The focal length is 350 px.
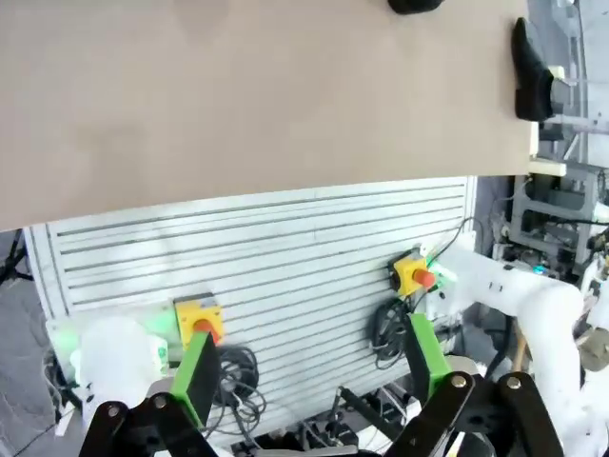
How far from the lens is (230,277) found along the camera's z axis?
64.2 cm

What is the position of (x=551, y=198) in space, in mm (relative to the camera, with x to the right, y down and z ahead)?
(1762, -257, 2063)

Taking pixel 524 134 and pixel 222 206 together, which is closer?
pixel 222 206

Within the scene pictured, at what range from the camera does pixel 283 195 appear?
652mm

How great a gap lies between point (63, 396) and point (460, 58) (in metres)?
1.042

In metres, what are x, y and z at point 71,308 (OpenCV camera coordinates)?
(-0.416, 0.132, 0.500)

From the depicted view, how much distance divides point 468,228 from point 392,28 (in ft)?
2.190

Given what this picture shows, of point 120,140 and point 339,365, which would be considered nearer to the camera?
point 120,140

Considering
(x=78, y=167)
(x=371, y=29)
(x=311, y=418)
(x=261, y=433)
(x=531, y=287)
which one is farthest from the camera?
(x=311, y=418)

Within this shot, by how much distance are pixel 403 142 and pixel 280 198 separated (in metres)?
0.252

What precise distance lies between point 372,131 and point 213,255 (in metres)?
0.354

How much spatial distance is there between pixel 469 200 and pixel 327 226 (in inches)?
19.41

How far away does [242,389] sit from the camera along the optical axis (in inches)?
27.04

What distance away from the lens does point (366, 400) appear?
925mm

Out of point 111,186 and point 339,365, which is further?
point 339,365

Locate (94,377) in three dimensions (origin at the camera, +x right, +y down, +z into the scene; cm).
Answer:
(-35.5, 23.8, 46.3)

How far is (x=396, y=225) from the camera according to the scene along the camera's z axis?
0.818 metres

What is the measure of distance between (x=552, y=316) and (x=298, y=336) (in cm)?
55.9

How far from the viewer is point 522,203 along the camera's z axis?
7.349 feet

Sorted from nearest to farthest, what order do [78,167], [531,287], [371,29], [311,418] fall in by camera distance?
[78,167], [371,29], [531,287], [311,418]

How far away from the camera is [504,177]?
232.2 centimetres

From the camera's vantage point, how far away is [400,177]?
0.604 m

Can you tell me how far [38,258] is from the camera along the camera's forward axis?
0.453 meters
